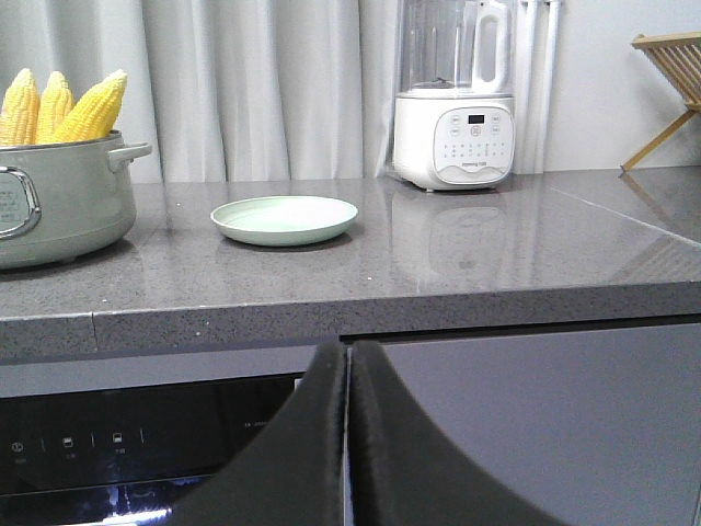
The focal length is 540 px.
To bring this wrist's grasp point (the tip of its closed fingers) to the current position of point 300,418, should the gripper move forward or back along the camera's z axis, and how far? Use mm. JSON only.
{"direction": "back", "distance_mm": 36}

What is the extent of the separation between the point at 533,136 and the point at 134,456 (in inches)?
37.28

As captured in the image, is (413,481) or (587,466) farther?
(587,466)

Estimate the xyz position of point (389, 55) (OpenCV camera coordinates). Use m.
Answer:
(0.076, -0.369, 1.049)

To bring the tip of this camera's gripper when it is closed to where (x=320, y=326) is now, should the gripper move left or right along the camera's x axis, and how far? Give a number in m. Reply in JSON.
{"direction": "left", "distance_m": 0.029}

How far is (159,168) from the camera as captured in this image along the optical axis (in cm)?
106.6

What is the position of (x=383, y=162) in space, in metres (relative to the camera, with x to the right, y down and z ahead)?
(0.069, -0.173, 1.114)

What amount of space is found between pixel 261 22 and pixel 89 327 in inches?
27.62

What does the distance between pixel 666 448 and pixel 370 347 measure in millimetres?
684

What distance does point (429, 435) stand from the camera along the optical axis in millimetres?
81

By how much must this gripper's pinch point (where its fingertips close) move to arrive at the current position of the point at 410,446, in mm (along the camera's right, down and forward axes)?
(8, -2, -43)

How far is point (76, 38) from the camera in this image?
0.983m

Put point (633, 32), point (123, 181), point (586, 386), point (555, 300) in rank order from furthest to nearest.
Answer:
point (633, 32), point (123, 181), point (586, 386), point (555, 300)

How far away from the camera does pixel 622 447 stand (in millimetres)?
635

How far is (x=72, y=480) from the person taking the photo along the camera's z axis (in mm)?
550

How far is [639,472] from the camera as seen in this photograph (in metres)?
0.651

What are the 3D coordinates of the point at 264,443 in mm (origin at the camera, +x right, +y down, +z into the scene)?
(-12, 28, 78)

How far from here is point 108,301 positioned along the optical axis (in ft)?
1.681

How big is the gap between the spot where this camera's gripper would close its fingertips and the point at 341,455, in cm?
3.8

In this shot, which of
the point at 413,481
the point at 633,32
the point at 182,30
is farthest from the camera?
the point at 633,32

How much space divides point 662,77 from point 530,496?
935 millimetres

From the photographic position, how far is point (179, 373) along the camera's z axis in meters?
0.527

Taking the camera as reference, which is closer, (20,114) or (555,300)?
(555,300)

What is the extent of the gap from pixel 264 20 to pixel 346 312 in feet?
2.254

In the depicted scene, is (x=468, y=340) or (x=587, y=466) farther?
(x=587, y=466)

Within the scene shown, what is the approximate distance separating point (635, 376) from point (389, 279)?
0.976ft

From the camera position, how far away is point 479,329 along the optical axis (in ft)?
1.848
